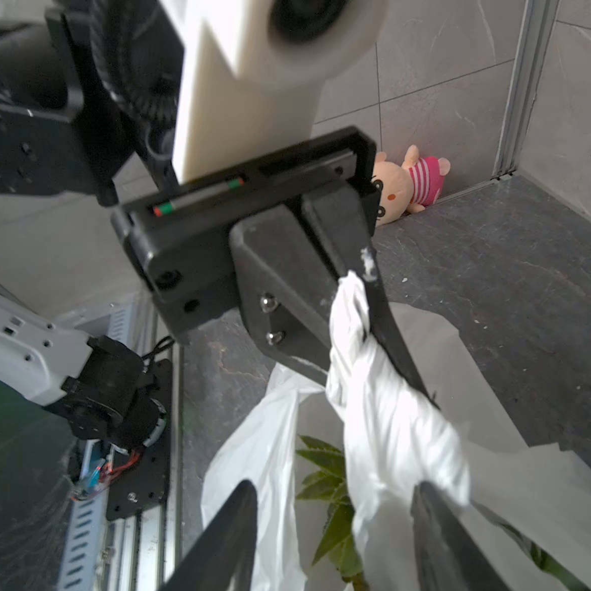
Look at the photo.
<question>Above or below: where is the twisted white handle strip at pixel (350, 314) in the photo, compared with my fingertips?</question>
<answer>above</answer>
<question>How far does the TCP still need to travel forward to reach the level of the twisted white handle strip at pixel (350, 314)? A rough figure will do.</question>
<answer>approximately 3 cm</answer>
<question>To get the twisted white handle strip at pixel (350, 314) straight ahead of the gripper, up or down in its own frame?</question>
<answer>up</answer>
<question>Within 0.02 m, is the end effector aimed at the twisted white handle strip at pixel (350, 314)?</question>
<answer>no</answer>
